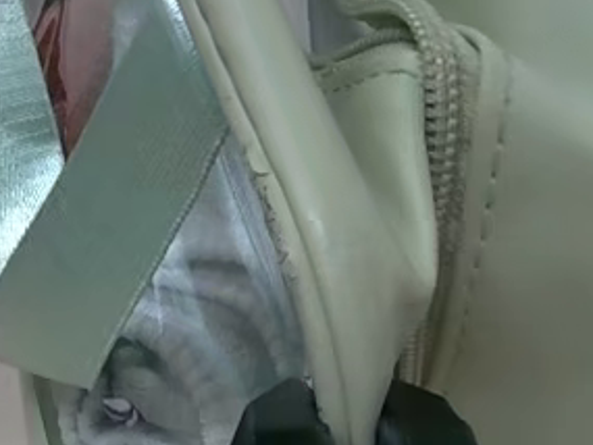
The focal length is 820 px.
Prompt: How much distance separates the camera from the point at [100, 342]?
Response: Around 4.9 inches

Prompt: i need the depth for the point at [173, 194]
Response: Around 4.2 inches

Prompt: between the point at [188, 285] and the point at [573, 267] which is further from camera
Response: The point at [188, 285]

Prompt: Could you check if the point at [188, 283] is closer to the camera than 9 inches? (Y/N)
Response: Y

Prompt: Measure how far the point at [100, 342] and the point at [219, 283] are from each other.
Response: Around 0.8 inches

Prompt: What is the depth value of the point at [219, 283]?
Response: Around 5.0 inches

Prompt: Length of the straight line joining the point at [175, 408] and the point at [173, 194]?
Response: Around 1.7 inches

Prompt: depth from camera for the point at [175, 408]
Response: Around 5.2 inches

